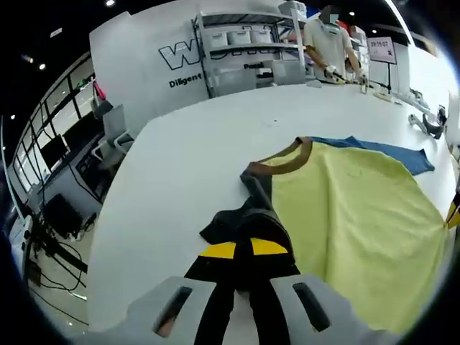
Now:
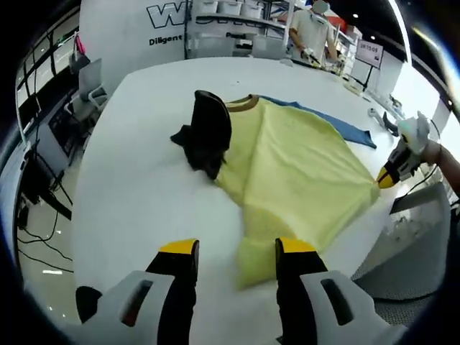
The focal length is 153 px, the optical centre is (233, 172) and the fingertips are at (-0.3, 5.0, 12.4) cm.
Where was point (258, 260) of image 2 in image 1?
out of view
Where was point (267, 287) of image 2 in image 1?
out of view
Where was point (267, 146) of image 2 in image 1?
[344, 231]
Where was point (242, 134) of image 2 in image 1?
[305, 216]
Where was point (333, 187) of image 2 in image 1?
[411, 262]
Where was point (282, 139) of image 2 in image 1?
[355, 208]
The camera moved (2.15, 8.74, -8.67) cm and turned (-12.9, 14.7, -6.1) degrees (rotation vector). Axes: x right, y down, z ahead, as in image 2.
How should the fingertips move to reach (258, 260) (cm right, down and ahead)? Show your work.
Same point in image 1: out of view, so can't triangulate
Estimated depth ~ 14.4 cm
Right of the camera ~ 2.6 cm
Down from the camera ~ 9.5 cm
Offset = (right, down, depth) - fingertips = (2.6, 9.5, 14.4) - (-0.3, 5.0, 12.4) = (2.9, 4.5, 2.0) cm
Between the fingers? no
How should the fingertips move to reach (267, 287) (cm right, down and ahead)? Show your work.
Same point in image 1: out of view, so can't triangulate
Estimated depth ~ 13.2 cm
Right of the camera ~ 3.8 cm
Down from the camera ~ 12.9 cm
Offset = (right, down, depth) - fingertips = (3.8, 12.9, 13.2) - (-0.3, 5.0, 12.4) = (4.1, 7.9, 0.8) cm
Between the fingers? no
